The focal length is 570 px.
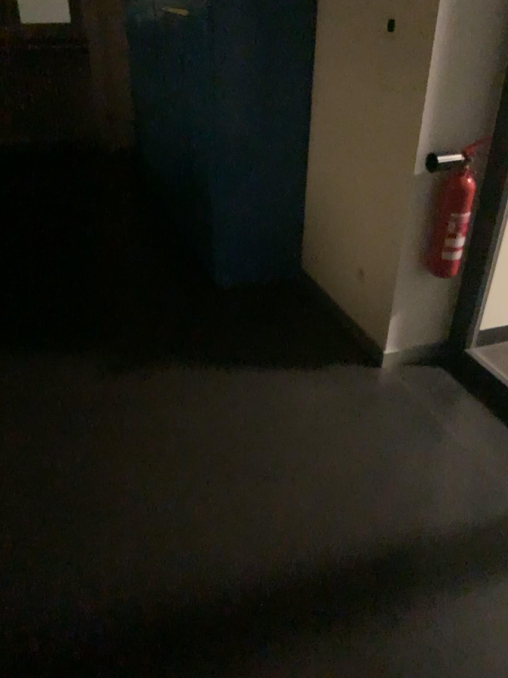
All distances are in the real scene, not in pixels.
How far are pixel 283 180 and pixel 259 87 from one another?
0.48m

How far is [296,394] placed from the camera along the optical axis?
7.66ft

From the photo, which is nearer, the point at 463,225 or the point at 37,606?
the point at 37,606

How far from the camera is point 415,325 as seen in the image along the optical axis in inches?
98.3

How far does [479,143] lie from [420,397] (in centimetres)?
100

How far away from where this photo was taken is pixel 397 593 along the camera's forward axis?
1566mm

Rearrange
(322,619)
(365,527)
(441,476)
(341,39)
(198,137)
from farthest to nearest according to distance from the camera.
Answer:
(198,137) > (341,39) > (441,476) > (365,527) > (322,619)

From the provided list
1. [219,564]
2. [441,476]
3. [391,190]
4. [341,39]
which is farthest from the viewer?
[341,39]

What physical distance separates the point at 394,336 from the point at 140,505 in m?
1.30

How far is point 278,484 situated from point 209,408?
0.49 m

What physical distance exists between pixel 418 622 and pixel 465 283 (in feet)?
4.53

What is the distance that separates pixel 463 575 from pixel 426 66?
1.62m

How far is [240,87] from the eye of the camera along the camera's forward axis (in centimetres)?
263

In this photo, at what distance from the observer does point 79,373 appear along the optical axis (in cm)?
245

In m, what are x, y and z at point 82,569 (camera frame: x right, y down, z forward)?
(-0.49, 0.68, 1.62)

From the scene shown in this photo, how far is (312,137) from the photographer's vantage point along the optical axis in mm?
2820

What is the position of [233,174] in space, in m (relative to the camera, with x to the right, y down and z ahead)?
(-0.10, -0.78, 2.83)

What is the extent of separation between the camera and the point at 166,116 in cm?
338

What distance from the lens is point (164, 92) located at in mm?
3344

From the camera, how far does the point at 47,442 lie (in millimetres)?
2070

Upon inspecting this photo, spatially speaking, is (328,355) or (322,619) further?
(328,355)

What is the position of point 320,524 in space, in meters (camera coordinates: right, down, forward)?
(0.21, 0.60, 1.76)
